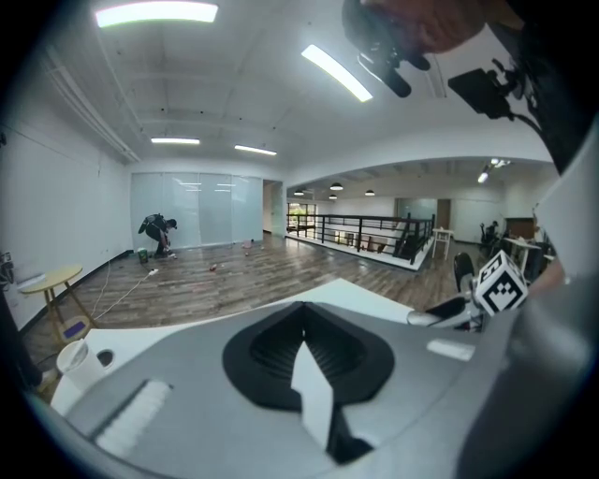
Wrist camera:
For the spot at pixel [203, 226] versus the spot at pixel [199, 252], the deeper object is the spot at pixel [203, 226].
The camera depth at the spot at pixel [298, 253] is 3.42 m.
The spot at pixel [263, 153] and the spot at pixel [203, 226] sit about 3.10 m from each other.
